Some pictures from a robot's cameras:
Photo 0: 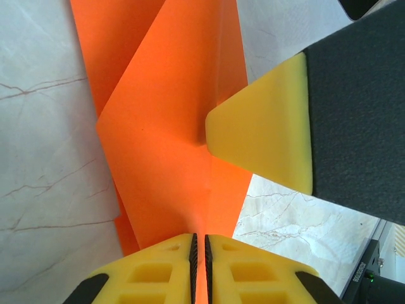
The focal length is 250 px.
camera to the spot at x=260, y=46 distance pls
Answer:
Somewhere near 6.3 inches.
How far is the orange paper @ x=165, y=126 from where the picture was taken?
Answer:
Maybe 3.6 inches.
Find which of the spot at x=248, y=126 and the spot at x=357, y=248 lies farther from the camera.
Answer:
That's the spot at x=357, y=248.
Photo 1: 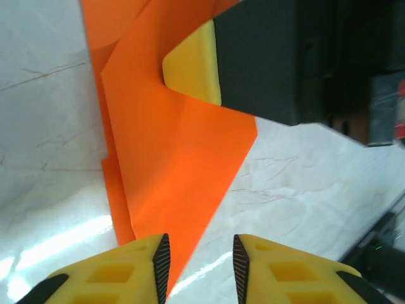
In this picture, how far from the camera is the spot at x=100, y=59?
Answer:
Approximately 4.5 inches.
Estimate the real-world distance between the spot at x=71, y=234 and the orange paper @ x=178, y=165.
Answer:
They're about 2.6 inches apart.
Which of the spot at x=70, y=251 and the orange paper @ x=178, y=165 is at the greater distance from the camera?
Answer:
That's the orange paper @ x=178, y=165.
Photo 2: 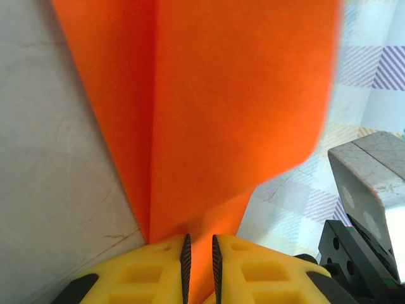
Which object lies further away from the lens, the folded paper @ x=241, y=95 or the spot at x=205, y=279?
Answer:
My answer is the spot at x=205, y=279.
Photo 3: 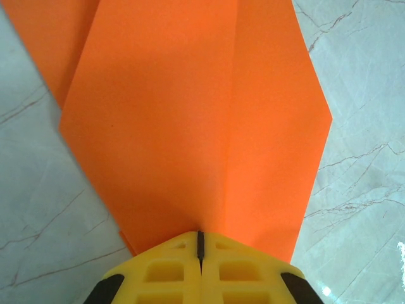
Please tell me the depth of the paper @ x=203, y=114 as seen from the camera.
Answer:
3.4 inches.
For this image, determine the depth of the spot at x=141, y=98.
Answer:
About 3.0 inches.
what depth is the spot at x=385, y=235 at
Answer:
Somewhere near 6.6 inches.
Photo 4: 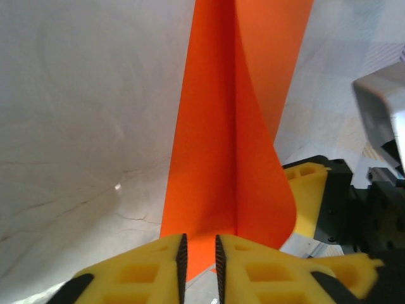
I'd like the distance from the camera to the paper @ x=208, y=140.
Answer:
Roughly 4.9 inches from the viewpoint.
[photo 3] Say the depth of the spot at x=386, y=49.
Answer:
Depth: 5.5 inches.
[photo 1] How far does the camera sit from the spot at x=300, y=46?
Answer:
The depth is 3.8 inches.
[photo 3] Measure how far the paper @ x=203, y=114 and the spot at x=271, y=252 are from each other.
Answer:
Approximately 2.9 inches.
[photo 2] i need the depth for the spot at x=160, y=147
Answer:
About 2.9 inches from the camera.
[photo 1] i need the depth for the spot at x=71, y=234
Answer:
Approximately 4.7 inches.
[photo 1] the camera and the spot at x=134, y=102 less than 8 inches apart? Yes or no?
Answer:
Yes.
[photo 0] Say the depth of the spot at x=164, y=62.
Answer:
3.6 inches or so.
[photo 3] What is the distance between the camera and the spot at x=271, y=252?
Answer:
4.5 inches from the camera.
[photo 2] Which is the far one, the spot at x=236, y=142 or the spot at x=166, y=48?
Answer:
I think the spot at x=236, y=142.
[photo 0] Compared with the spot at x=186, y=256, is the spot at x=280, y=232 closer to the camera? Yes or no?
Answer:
No.
